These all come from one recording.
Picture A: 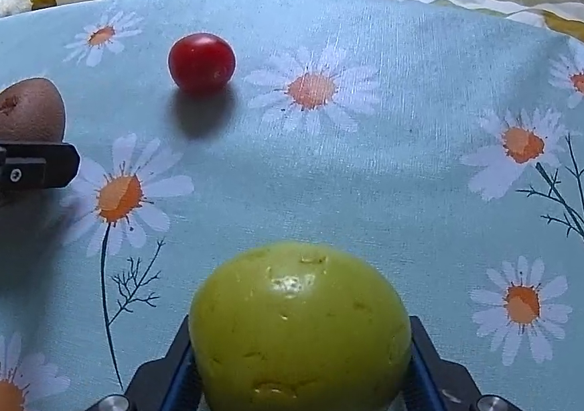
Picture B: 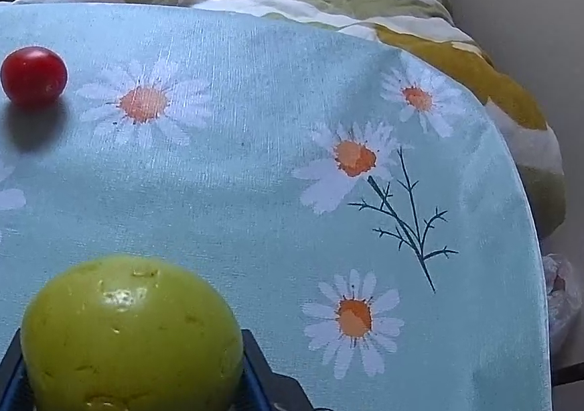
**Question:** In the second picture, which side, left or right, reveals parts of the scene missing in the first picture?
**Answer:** right

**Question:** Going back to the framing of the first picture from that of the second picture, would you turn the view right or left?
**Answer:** left

